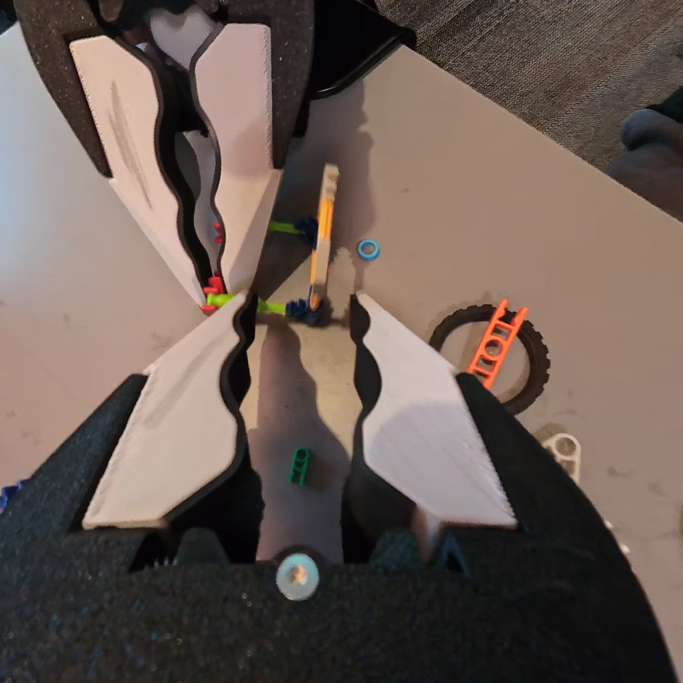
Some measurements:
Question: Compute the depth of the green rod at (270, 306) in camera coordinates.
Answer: It's roughly 16.0 centimetres from the lens.

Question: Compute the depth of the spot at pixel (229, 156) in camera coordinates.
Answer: It's roughly 12.7 centimetres from the lens.

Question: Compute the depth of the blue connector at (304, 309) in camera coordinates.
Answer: It's roughly 15.9 centimetres from the lens.

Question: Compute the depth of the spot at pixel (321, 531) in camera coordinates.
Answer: It's roughly 14.6 centimetres from the lens.

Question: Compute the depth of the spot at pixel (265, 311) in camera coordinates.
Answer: It's roughly 16.1 centimetres from the lens.

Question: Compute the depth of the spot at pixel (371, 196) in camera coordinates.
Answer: It's roughly 18.2 centimetres from the lens.

